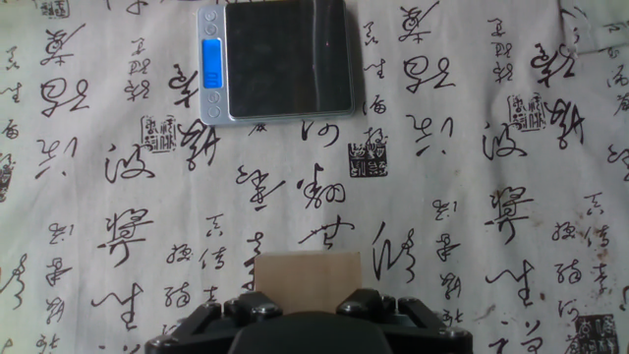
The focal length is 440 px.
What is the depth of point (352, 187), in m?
0.35
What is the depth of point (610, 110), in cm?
36.2
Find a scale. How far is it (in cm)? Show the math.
Pixel: (276, 65)
Edge pixels: (200, 66), (349, 56)
Size in pixels = √((349 − 200)² + (66 − 56)²) = 149 px
Real size ≈ 12.1 cm
Distance = focal length × real size / size in pixels = 440 × 12.1 / 149 = 35.7 cm
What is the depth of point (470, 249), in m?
0.34
